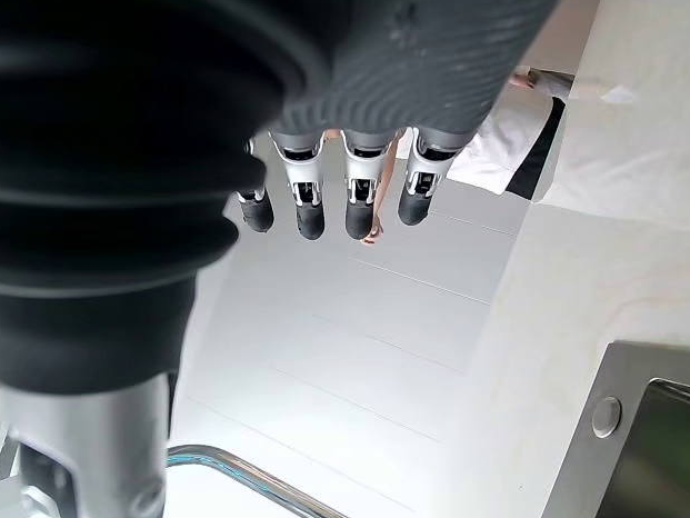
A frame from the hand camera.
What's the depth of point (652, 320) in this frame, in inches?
10.7
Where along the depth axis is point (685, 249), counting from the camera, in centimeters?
26.7
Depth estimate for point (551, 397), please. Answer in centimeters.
38.4
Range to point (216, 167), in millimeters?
64
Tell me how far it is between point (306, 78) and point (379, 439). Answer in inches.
71.1
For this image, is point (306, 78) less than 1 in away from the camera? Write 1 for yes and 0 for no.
0
